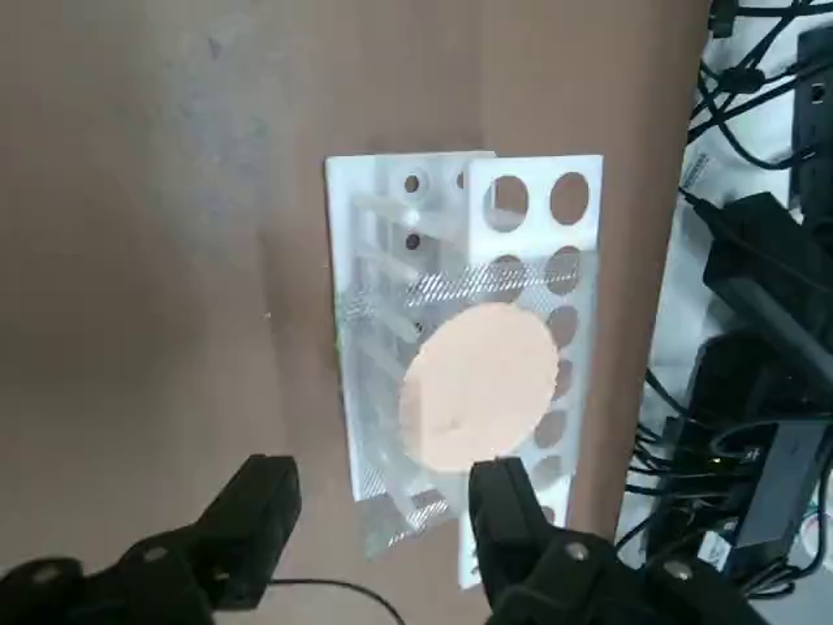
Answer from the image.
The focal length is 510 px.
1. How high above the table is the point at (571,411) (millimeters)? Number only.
97
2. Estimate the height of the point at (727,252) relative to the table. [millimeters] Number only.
24
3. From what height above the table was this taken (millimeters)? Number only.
272
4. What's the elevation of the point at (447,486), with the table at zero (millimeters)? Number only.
90
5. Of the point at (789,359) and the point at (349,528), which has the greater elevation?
point at (789,359)
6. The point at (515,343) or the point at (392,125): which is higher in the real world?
point at (515,343)
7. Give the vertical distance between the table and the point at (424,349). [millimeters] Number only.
99
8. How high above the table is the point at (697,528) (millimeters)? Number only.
42
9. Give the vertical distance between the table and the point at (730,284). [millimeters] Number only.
36
